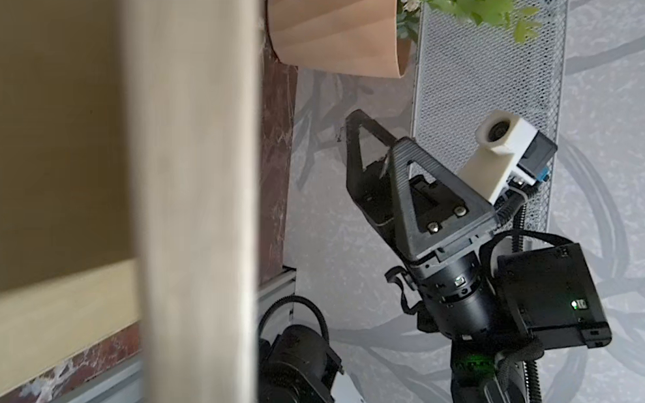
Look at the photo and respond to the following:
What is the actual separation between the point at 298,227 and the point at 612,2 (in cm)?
58.1

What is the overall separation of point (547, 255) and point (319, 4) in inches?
15.04

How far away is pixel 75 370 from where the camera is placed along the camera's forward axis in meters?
0.346

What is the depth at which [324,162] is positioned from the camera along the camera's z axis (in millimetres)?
865

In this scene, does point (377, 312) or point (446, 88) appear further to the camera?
point (377, 312)

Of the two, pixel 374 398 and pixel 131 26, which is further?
pixel 374 398

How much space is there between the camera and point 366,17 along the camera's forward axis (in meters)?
0.579

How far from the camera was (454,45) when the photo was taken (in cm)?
79.5

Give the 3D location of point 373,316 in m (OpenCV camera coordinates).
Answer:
(0.079, 0.191, 0.863)

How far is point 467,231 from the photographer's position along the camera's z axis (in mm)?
351

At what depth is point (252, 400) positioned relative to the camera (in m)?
0.061

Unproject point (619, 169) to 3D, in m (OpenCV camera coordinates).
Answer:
(0.410, -0.050, 0.764)

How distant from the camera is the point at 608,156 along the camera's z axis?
0.766 meters

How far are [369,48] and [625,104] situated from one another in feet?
1.296

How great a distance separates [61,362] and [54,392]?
2.6cm

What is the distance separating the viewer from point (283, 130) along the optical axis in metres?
0.756

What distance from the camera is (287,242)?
89.6 cm

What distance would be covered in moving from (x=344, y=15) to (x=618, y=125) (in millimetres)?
438

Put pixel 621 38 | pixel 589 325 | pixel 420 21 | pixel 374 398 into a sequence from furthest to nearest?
pixel 374 398
pixel 621 38
pixel 420 21
pixel 589 325

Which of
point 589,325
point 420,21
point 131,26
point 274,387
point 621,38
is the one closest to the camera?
point 131,26

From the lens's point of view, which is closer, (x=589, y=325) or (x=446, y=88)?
(x=589, y=325)

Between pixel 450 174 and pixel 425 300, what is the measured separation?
140 mm

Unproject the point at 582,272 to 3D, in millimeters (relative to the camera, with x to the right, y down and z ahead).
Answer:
(188, 47, 402)
